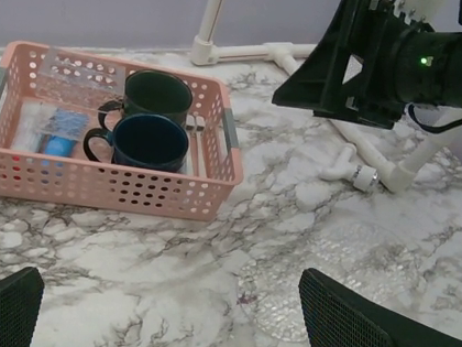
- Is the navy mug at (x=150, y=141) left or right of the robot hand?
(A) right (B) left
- B
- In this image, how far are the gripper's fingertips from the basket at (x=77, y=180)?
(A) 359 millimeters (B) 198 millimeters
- A
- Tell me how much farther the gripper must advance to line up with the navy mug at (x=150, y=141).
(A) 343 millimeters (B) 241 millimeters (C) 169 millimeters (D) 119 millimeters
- A
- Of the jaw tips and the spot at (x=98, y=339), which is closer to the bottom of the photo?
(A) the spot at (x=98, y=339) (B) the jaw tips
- A
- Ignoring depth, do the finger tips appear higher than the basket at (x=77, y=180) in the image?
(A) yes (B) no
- B
